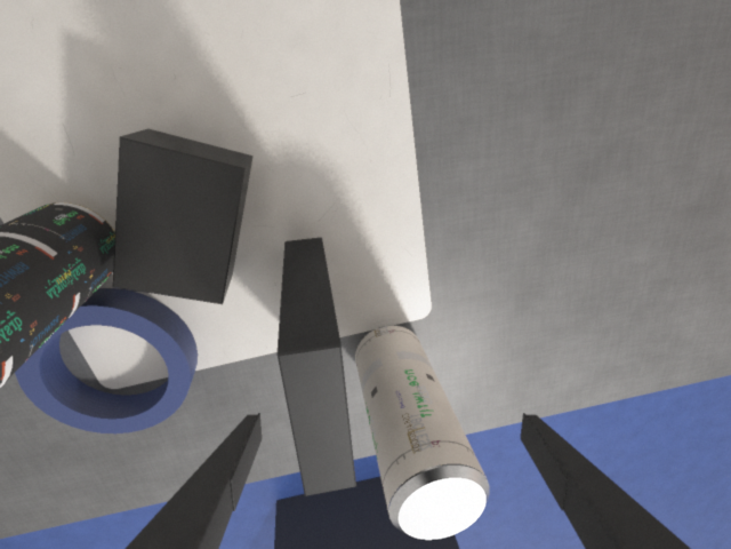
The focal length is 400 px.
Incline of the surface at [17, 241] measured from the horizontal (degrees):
90
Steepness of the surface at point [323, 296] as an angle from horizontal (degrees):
90
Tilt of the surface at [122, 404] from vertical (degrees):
0
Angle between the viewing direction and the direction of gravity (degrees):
27
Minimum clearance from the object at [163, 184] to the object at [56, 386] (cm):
2.5
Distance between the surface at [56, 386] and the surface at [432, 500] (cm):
25.3
